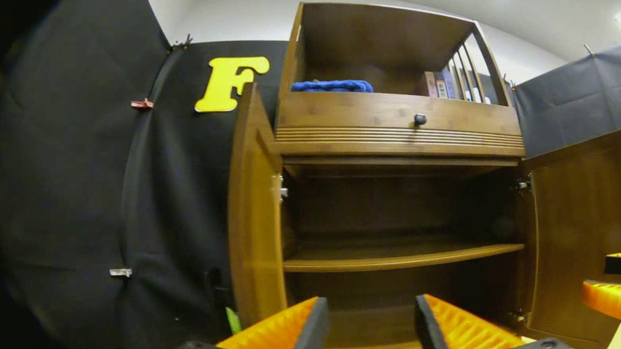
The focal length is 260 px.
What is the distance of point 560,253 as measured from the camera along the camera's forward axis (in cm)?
28.7

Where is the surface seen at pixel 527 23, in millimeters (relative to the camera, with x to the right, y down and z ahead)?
(1963, -1749, 1374)

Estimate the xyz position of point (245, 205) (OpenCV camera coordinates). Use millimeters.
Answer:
(-54, 28, 203)

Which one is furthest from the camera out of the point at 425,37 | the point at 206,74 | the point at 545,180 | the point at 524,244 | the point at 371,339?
the point at 206,74

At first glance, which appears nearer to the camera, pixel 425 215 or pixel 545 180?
pixel 545 180

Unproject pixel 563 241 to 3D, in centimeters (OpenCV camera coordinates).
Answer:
(46.2, 14.8, 28.6)

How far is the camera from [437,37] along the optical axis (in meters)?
0.717

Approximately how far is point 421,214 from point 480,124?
1.274 ft

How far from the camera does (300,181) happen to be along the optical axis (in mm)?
780

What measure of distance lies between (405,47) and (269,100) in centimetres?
58.9

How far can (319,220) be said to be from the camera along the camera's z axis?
2.492 ft

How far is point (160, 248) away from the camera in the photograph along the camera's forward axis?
0.814 meters

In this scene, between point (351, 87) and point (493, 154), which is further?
point (351, 87)

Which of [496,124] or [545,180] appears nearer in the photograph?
[545,180]

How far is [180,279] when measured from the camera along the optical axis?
806mm

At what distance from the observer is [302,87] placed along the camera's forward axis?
22.36 inches

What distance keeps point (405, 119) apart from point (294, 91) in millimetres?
265

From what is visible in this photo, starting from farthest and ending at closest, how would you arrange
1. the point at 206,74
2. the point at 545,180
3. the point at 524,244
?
1. the point at 206,74
2. the point at 524,244
3. the point at 545,180

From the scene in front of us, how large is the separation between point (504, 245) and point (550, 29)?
278.4 cm

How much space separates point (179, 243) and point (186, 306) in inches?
11.11

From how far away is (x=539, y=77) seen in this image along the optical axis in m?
0.928

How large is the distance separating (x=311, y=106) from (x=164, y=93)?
2.769ft

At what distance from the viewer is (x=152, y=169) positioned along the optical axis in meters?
0.871
